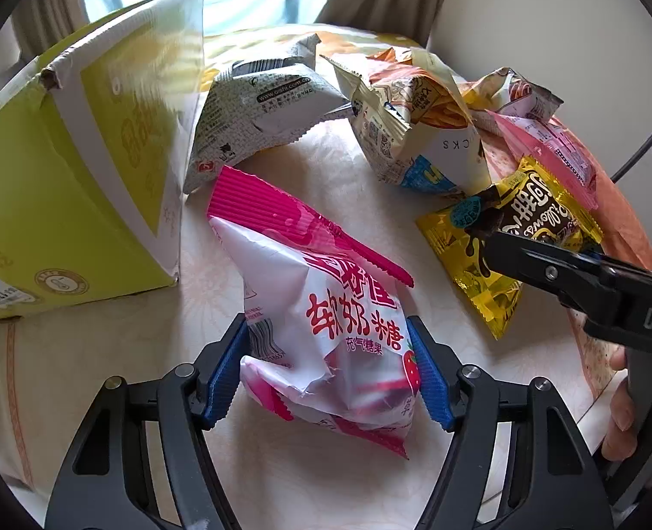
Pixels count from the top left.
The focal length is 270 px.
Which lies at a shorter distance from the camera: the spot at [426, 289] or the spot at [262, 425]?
The spot at [262, 425] is the nearer one.
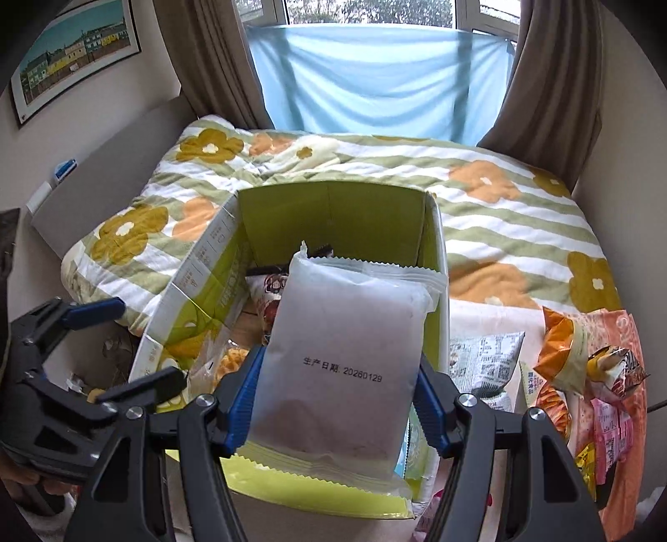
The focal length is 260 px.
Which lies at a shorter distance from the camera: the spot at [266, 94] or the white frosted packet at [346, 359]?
The white frosted packet at [346, 359] is the nearer one.
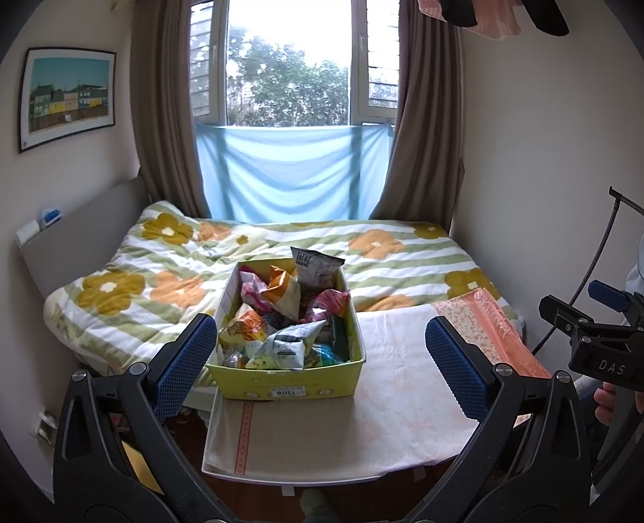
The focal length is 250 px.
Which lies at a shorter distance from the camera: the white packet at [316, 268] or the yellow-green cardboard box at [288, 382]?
The yellow-green cardboard box is the nearer one.
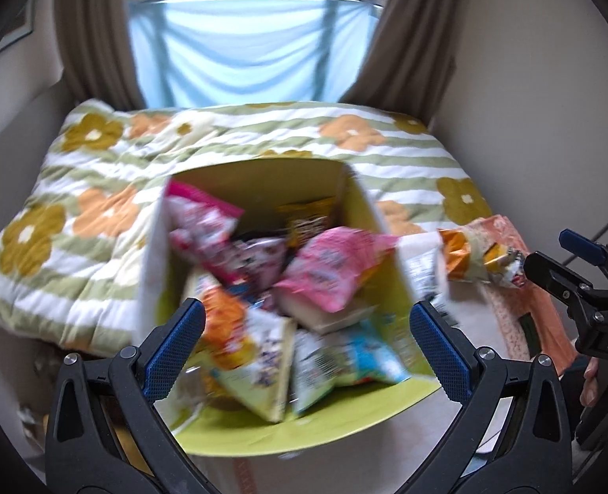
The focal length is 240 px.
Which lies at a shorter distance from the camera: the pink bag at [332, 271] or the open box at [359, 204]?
The pink bag is the nearer one.
